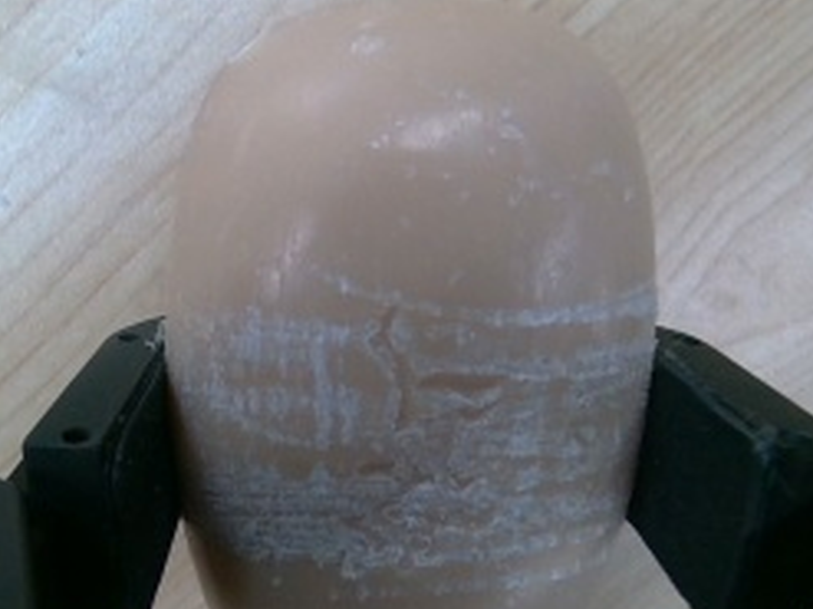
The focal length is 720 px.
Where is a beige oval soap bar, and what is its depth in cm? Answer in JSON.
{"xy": [409, 317], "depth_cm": 6.2}
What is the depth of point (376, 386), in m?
0.064
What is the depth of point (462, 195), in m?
0.062
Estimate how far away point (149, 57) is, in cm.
10.7
